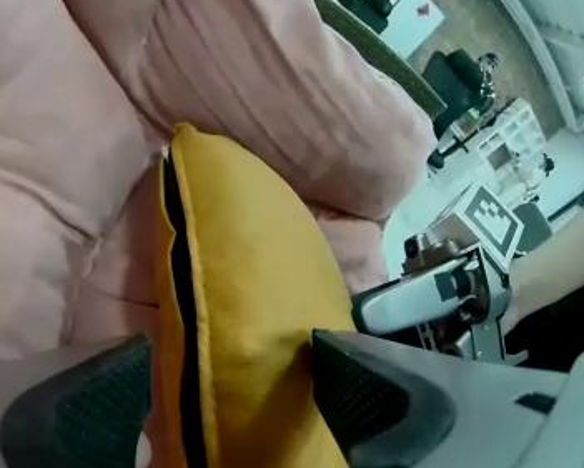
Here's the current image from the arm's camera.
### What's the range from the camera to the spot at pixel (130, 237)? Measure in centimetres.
Around 18.6 cm.

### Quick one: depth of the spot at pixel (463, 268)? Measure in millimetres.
That's 199 mm.

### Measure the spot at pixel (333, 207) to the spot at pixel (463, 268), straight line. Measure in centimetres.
Just about 18.4 cm.

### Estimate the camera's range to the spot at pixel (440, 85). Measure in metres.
1.651 m, roughly.

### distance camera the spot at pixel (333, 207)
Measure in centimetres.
34.8 cm or so.

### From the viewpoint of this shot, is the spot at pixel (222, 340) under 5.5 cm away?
no

